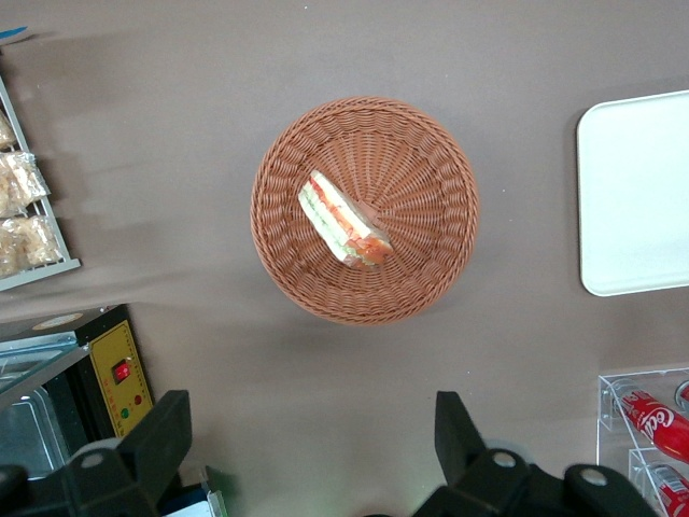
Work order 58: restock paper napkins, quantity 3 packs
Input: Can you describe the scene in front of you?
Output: A round woven basket holding a wrapped sandwich sits on a plain grey surface, with a white tray to its right. On the left are a rack of packaged food and a black and yellow appliance with a red switch. Red bottles lie in a clear holder at the lower right, and black gripper parts show along the bottom edge.
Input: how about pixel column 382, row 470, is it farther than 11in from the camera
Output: yep
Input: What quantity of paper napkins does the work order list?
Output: 3 packs
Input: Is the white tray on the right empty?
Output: Yes, the part of it in view is empty.
